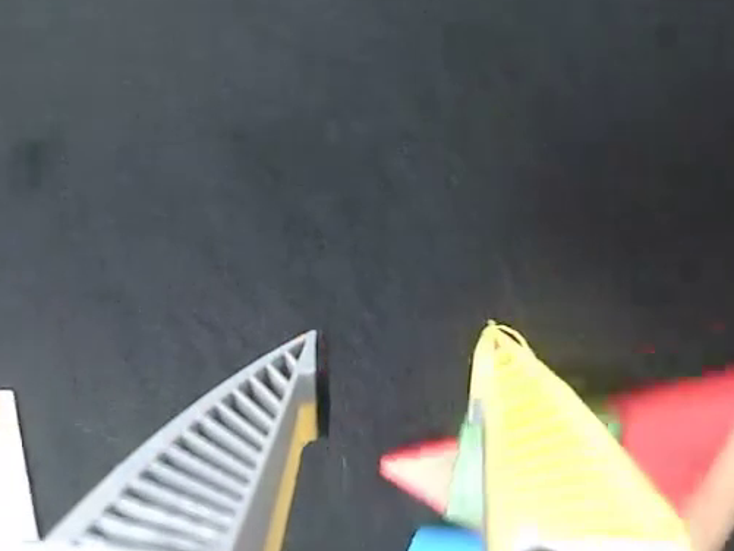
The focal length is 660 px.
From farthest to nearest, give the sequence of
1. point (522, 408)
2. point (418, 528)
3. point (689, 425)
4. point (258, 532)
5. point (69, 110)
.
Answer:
1. point (69, 110)
2. point (418, 528)
3. point (689, 425)
4. point (522, 408)
5. point (258, 532)

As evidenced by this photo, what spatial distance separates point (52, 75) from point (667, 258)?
19.3 centimetres

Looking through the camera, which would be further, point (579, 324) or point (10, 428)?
point (10, 428)

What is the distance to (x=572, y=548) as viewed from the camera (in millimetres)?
78

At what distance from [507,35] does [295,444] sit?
11.8 centimetres

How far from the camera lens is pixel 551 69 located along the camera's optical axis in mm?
167

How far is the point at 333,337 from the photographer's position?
19.0 cm

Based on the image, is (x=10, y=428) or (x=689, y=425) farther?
(x=10, y=428)

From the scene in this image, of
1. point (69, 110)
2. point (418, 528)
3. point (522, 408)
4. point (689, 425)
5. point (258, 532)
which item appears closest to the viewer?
point (258, 532)

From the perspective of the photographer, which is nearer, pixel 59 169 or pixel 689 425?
pixel 689 425

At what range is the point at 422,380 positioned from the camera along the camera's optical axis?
18.3cm

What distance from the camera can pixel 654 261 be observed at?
0.533ft

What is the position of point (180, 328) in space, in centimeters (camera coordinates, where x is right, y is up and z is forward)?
(-5.7, -1.6, 20.6)

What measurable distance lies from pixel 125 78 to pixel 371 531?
15.5 cm

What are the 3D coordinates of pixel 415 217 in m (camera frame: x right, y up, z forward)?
(0.013, 0.016, 0.180)

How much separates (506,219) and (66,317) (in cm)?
14.5

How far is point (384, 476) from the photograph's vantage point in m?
0.189

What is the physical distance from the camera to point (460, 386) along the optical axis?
180 millimetres

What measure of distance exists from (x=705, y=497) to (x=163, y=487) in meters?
0.113

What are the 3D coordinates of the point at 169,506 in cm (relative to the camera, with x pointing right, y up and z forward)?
(-2.5, -2.9, 8.6)

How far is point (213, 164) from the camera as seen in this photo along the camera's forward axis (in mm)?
198

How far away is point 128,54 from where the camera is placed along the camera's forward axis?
205mm

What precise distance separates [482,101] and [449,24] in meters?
0.023
